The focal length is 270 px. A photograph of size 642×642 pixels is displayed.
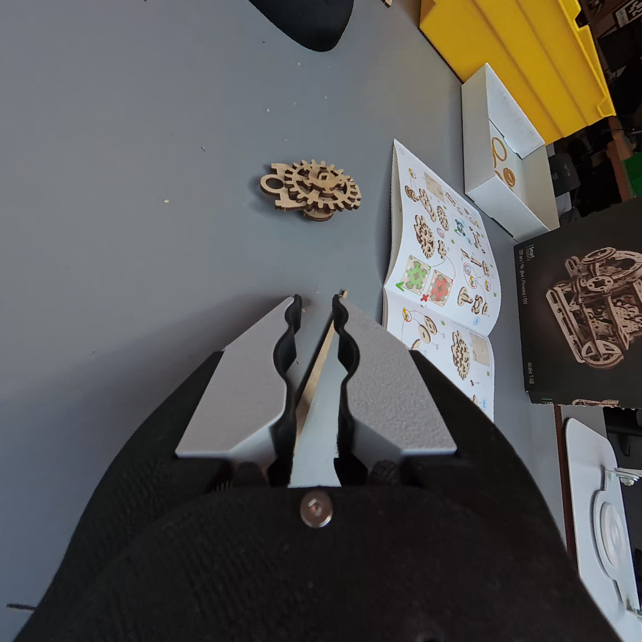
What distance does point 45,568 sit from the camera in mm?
86

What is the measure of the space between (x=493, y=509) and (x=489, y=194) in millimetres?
339

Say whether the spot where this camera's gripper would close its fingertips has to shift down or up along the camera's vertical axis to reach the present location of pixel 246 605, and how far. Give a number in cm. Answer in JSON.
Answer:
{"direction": "down", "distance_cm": 5.5}

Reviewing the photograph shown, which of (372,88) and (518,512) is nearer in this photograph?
(518,512)

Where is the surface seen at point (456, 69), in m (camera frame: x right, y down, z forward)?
(0.178, -0.329, 0.352)

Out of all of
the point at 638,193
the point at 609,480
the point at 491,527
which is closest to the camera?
the point at 491,527

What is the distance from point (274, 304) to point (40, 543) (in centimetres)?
12.1

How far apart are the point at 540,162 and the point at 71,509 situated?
0.609 m

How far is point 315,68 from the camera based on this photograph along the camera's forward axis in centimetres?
20.9

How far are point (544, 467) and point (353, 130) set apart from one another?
0.370 m

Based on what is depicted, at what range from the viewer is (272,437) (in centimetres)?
6.9

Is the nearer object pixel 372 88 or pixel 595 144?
pixel 372 88

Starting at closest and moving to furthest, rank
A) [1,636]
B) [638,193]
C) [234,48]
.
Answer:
1. [1,636]
2. [234,48]
3. [638,193]

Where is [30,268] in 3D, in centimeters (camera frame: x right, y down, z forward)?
(-10.7, -1.9, 9.9)

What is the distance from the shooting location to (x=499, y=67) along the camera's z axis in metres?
0.342

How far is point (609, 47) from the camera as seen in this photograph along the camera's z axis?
3031 mm

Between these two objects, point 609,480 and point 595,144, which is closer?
point 609,480

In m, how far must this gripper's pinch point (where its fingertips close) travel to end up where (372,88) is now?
0.227

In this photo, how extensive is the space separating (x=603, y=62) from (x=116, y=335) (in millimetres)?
3422

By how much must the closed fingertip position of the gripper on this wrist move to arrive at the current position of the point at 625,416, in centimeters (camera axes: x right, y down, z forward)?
(108.9, 35.4, 80.8)

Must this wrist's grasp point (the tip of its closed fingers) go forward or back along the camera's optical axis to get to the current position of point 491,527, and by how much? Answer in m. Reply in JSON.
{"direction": "back", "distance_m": 0.105}

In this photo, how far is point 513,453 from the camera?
6.3 cm

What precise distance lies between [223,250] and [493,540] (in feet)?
0.474

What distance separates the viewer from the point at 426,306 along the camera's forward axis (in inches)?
8.74

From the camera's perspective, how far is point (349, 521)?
1.91 inches

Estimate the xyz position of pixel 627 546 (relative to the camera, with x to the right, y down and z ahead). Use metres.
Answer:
(0.386, 0.284, 0.339)

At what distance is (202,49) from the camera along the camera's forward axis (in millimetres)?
157
